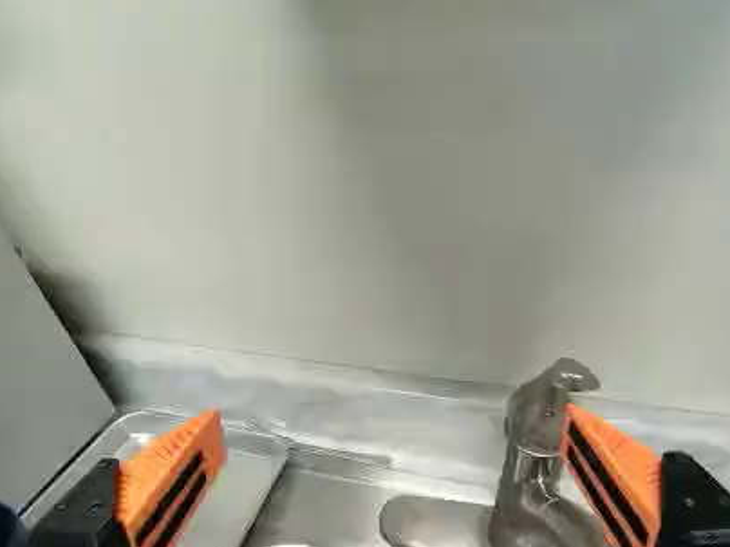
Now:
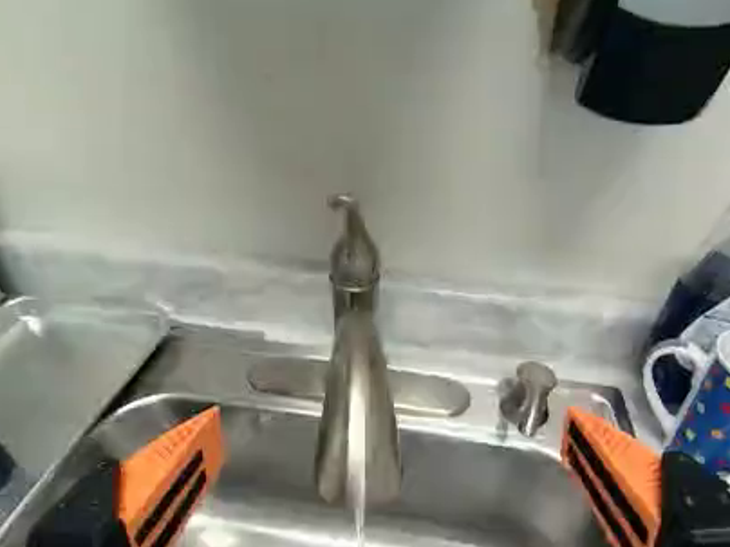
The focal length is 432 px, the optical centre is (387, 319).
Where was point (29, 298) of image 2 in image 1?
[139, 412]
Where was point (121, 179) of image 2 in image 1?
[242, 293]
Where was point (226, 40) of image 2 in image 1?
[377, 147]
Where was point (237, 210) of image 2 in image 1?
[368, 324]
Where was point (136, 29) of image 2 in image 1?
[273, 141]
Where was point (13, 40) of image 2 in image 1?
[139, 157]
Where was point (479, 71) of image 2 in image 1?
[717, 166]
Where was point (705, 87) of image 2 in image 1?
out of view
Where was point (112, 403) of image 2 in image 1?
out of view
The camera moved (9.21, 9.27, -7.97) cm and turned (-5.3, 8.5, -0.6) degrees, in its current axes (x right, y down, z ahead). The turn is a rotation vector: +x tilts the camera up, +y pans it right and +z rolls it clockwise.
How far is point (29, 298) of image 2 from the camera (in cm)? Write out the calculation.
Match in image 1: (139, 412)
Lens distortion: small
Without the rotation = (139, 412) rotated by (5.3, -8.5, 0.6) degrees = (49, 375)
Parallax in y = 375 - 298 = 77 px
Pixels from centre = 375 - 319 = 56 px
Depth = (focal length × move down - pixels from centre × move ahead) / parallax = (432 × 9.27 - 56 × (-7.97)) / 77 = (4004.64 - (-446.32)) / 77 = 4450.96 / 77 = 57.8 cm
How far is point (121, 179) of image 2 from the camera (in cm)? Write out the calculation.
Match in image 1: (242, 293)
Lens distortion: small
Without the rotation = (242, 293) rotated by (5.3, -8.5, 0.6) degrees = (165, 247)
Parallax in y = 247 - 179 = 68 px
Pixels from centre = 247 - 319 = -72 px
Depth = (focal length × move down - pixels from centre × move ahead) / parallax = (432 × 9.27 - (-72) × (-7.97)) / 68 = (4004.64 - 573.84) / 68 = 3430.8 / 68 = 50.5 cm
